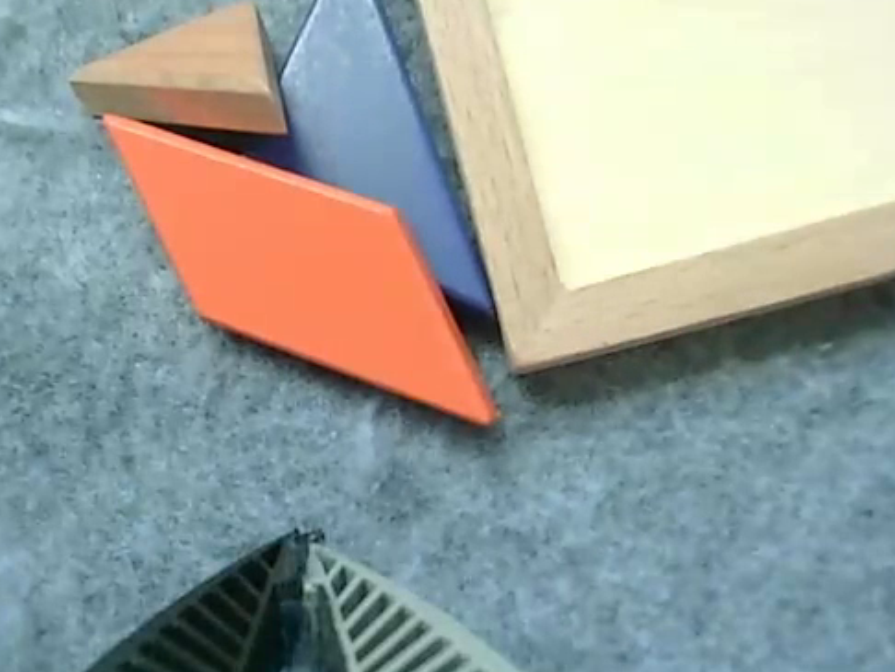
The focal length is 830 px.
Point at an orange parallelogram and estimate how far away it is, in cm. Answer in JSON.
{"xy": [310, 267], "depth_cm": 11.9}
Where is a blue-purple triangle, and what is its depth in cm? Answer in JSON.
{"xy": [360, 139], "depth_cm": 12.6}
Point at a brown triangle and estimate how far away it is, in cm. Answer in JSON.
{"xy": [203, 74], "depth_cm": 12.4}
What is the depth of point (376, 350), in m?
0.12
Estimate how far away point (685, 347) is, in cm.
12.4
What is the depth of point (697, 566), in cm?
12.2
